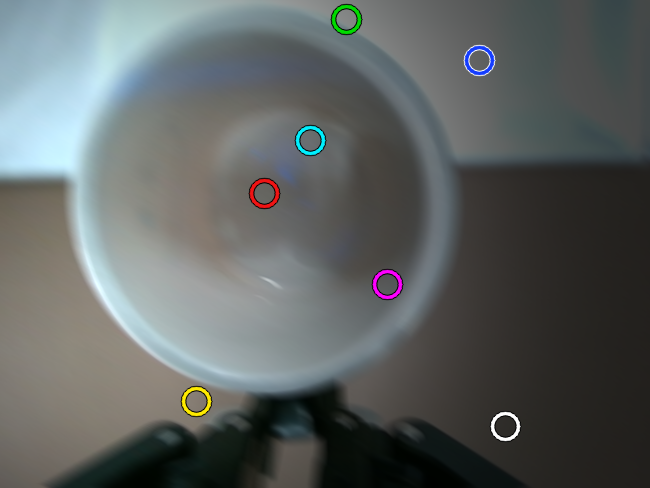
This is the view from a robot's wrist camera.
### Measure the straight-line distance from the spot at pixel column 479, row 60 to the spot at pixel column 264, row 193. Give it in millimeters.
approx 161 mm

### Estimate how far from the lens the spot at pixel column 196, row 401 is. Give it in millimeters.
Roughly 246 mm.

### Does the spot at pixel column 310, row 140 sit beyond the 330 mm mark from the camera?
Nope.

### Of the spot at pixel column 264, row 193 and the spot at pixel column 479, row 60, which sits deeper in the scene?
The spot at pixel column 479, row 60 is further away.

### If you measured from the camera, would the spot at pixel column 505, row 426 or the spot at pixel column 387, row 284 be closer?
Closer: the spot at pixel column 387, row 284

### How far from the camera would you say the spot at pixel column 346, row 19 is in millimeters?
232 mm or so.

